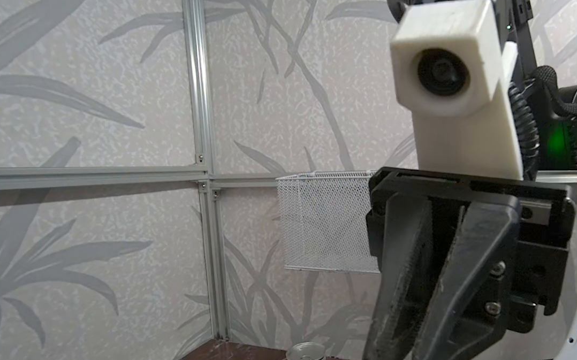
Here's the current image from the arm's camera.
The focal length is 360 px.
In camera coordinates, the point at (x=159, y=168) has a depth of 85.2cm.
The point at (x=190, y=249) lies at roughly 94.4cm from the camera.
From the point at (x=440, y=196) to the point at (x=159, y=168) it is 76.8cm.
The point at (x=101, y=206) sits 78.0cm from the camera.
From the camera, the point at (x=440, y=196) is more distant than the point at (x=473, y=230) by 2.2cm.
